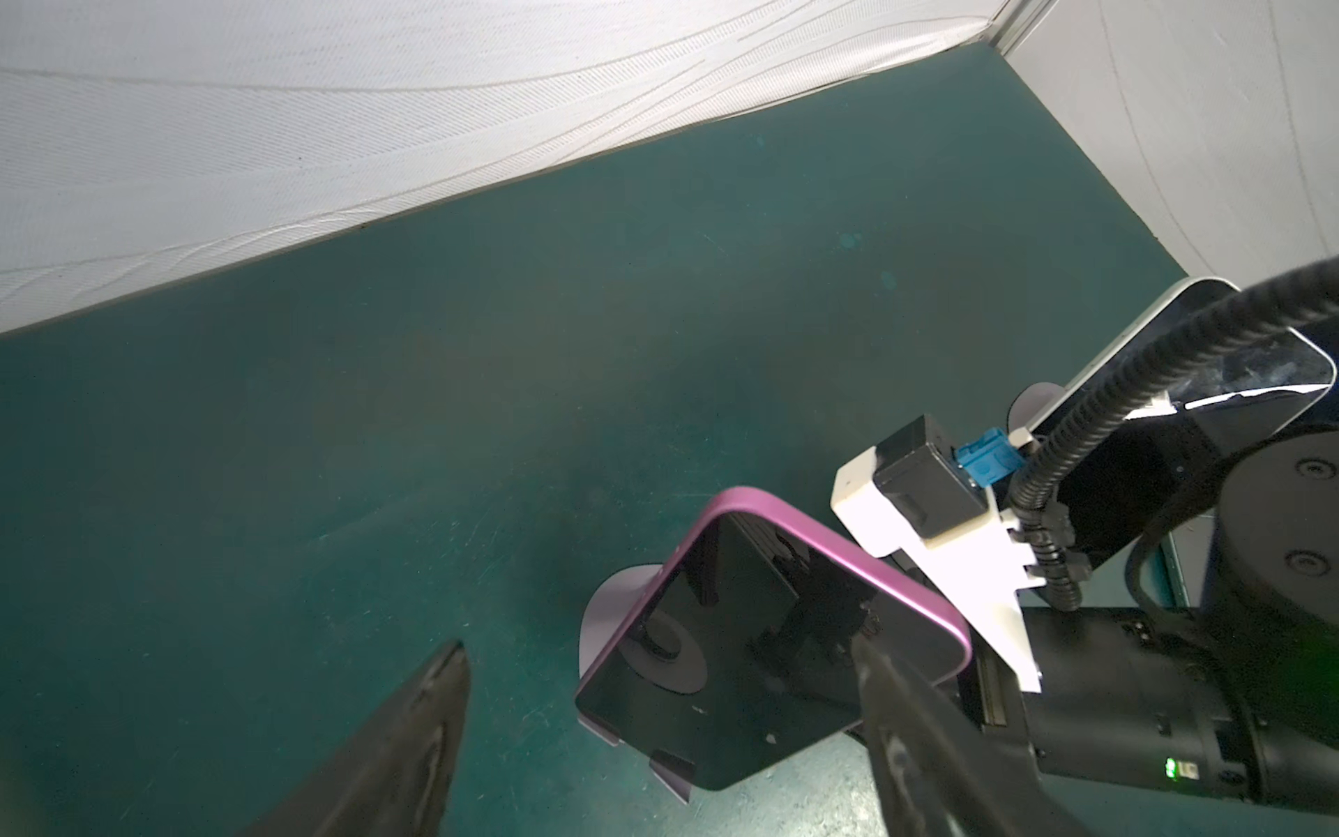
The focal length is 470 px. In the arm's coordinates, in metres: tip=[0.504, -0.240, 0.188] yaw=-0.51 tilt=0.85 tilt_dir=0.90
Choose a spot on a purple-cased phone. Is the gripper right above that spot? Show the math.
Purple-cased phone: pixel (718, 681)
Going straight down, the gripper lands at: (629, 644)
Error right in the image ≈ 0.027 m
Error up in the image ≈ -0.010 m
Image right, in the arm's axes = (cos(yaw), sin(yaw)) = (cos(-0.51), sin(-0.51)) = (0.873, -0.488)
Image up, in the arm's axes = (-sin(yaw), cos(yaw)) = (0.488, 0.873)
Move = error right × image right + error up × image up = 0.027 × (0.873, -0.488) + (-0.010) × (0.488, 0.873) = (0.019, -0.022) m
New position = tip + move = (0.504, -0.240) + (0.019, -0.022) = (0.523, -0.262) m
Length of the move = √(0.019² + (-0.022)²) = 0.029 m
Lined up (within 0.02 m)? 0.029 ≥ 0.02, so no
